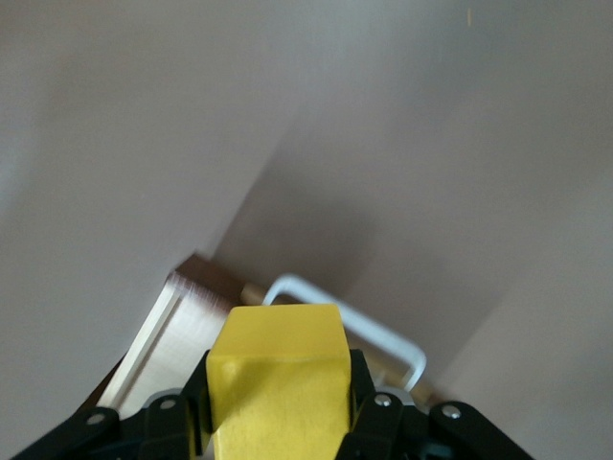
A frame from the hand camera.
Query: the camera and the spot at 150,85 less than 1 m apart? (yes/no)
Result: Yes.
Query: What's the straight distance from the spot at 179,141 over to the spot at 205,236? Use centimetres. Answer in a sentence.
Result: distance from the spot at 179,141 to the spot at 205,236 is roughly 11.8 cm
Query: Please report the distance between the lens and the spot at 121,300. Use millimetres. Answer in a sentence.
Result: Measured from the camera, the spot at 121,300 is 485 mm away.
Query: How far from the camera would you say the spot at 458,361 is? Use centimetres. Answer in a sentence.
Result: Along the camera's viewing axis, the spot at 458,361 is 50.5 cm out.
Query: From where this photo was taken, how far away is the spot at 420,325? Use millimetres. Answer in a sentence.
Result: The spot at 420,325 lies at roughly 492 mm from the camera.
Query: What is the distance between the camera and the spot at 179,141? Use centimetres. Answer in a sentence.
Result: The camera is separated from the spot at 179,141 by 43.5 cm.
